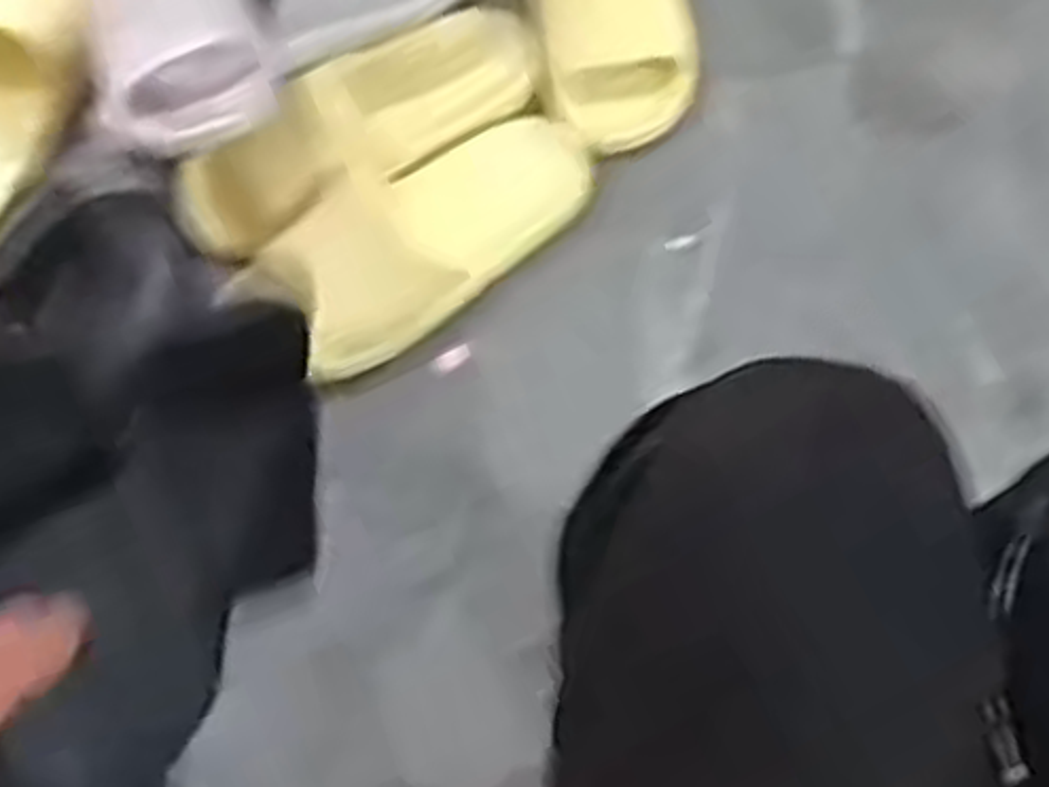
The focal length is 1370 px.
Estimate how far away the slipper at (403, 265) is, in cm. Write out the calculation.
Edge pixels: (309, 366), (589, 155)
Actual span parallel to the image plane ~ 23.2 cm
Span in pixels = sqrt((589 - 309)**2 + (366 - 155)**2) = 351 px
Distance = focal length * actual span / span in pixels = 1370 * 23.2 / 351 = 90.6 cm
